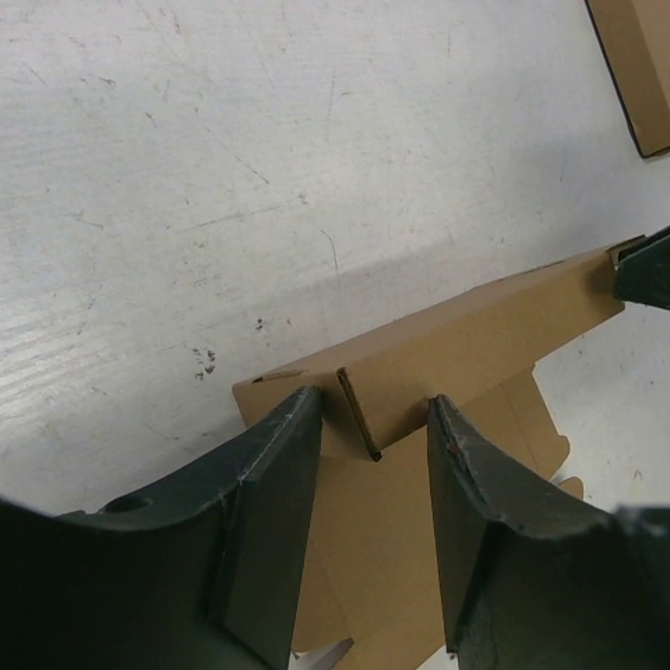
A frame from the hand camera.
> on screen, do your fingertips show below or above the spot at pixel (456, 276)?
below
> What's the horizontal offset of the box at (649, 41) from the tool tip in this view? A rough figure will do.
170 mm to the right
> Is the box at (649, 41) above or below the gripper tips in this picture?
above
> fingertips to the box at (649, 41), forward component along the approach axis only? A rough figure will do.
approximately 298 mm
